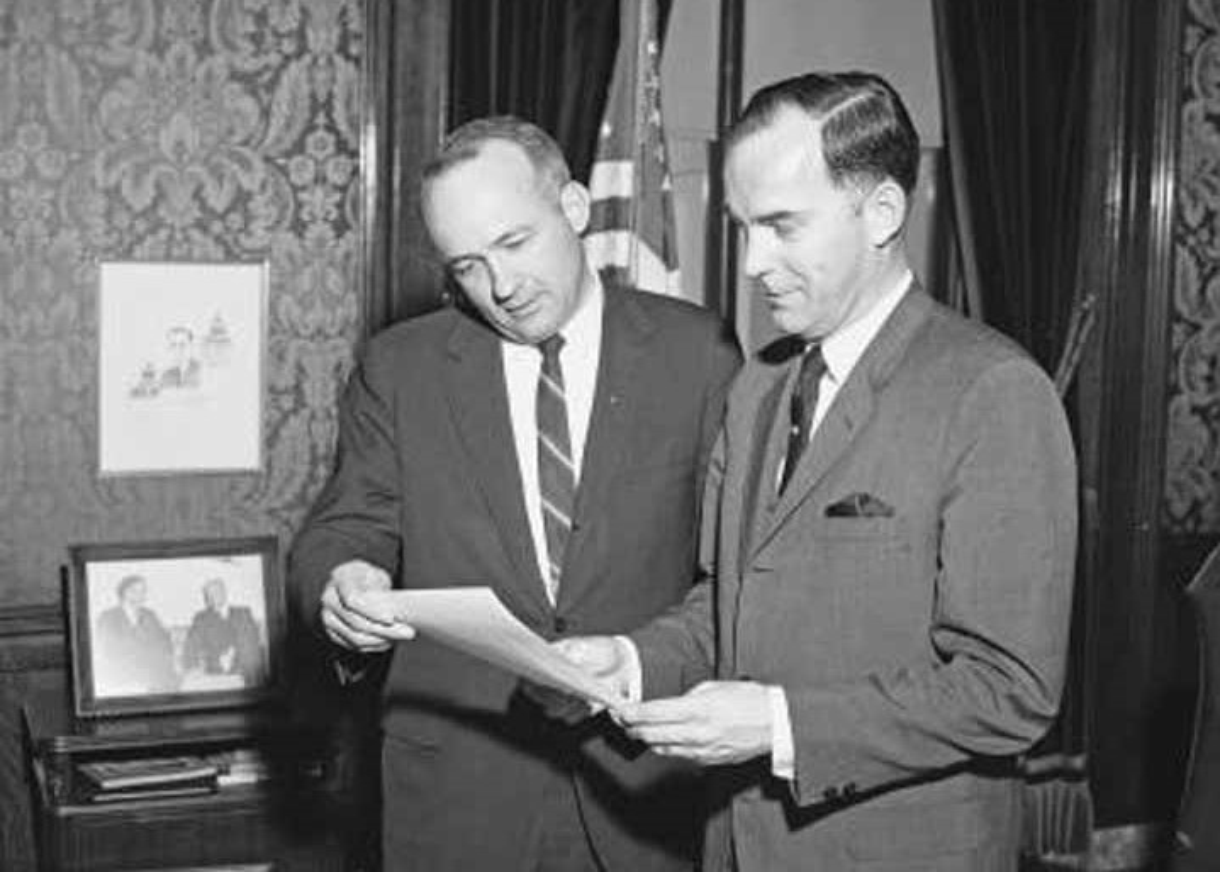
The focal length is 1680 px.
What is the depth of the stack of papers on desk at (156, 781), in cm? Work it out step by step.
Edges: (77, 783), (220, 773)
Real size ≈ 29.1 cm
Apparent size = sqrt((220 - 77)^2 + (783 - 773)^2) = 143 px
Distance from the camera = focal length * real size / apparent size = 1680 * 29.1 / 143 = 341.9 cm
